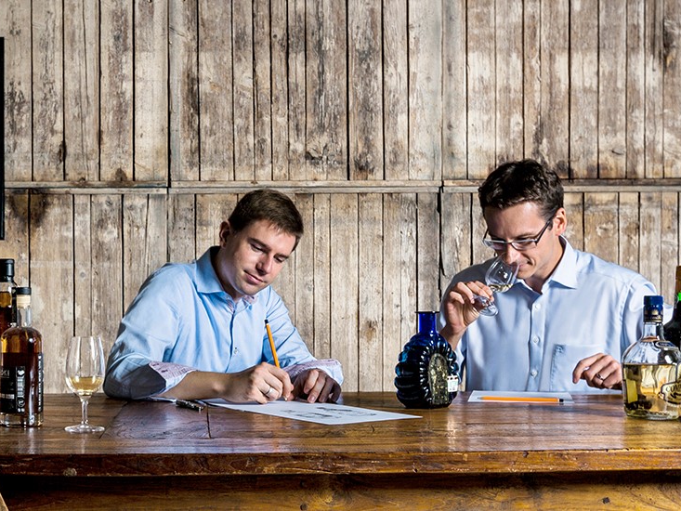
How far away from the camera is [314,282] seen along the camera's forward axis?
375 cm

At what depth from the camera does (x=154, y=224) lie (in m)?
3.74

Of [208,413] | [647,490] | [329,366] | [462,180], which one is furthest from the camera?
[462,180]

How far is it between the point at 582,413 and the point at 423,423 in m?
0.37

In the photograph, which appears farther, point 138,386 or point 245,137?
point 245,137

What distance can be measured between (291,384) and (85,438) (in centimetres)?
63

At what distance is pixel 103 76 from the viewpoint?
3.73m

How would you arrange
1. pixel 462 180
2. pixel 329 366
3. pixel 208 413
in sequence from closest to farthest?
pixel 208 413 < pixel 329 366 < pixel 462 180

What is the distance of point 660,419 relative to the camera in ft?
6.40

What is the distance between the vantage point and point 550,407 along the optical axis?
2166mm

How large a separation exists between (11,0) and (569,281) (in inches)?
91.4

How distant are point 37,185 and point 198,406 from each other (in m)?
1.87

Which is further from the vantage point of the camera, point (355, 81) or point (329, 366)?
point (355, 81)

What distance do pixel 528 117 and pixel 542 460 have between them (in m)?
2.37

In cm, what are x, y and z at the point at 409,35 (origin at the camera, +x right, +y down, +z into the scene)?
(26, -84, 374)

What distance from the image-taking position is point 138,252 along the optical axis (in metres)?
3.73

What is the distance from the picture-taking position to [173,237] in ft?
12.3

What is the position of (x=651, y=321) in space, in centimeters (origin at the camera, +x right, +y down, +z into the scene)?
(63, 13, 197)

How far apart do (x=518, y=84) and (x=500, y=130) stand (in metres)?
0.19

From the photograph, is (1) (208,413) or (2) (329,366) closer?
(1) (208,413)

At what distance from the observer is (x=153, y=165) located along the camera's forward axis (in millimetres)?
3737

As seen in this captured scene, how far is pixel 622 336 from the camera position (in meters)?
2.92

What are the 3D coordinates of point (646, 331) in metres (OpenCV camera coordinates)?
(0.63, 0.16, 2.00)
